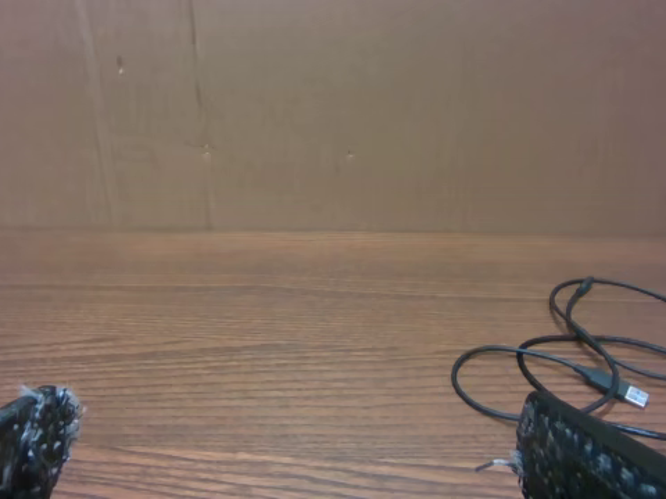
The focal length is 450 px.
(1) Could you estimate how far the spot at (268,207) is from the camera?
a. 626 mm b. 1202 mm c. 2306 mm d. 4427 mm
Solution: a. 626 mm
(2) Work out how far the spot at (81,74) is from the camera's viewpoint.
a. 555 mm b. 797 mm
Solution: a. 555 mm
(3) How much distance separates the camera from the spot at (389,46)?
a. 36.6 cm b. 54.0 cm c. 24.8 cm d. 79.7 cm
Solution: b. 54.0 cm
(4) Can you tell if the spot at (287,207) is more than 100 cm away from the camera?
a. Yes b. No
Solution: b. No
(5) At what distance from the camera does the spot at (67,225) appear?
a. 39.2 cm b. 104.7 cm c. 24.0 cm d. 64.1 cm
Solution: d. 64.1 cm
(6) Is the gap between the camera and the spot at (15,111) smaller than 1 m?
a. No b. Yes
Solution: b. Yes
